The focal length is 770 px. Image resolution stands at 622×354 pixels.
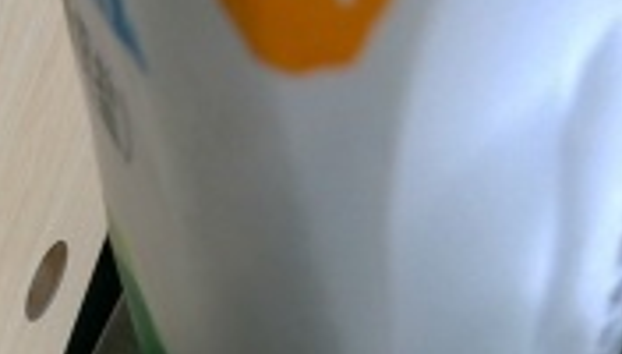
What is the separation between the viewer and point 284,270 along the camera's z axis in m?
0.054

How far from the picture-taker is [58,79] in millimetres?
356

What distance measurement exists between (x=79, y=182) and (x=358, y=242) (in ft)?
1.305

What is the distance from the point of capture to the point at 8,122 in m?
0.322

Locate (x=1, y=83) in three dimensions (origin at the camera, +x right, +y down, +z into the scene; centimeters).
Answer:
(-12.3, -3.7, 30.4)

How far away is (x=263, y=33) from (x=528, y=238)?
0.075 ft

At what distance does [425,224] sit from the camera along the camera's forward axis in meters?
0.051

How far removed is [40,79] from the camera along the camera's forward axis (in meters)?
0.340

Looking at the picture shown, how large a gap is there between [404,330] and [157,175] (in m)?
0.021

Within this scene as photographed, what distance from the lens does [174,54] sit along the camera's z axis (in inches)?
1.96

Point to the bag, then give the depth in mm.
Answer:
(372,207), 50 mm

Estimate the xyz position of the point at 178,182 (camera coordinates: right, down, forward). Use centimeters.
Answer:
(-0.9, 0.0, 5.5)

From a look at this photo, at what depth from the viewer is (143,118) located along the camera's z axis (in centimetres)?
5.4

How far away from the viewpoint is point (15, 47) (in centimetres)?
30.9
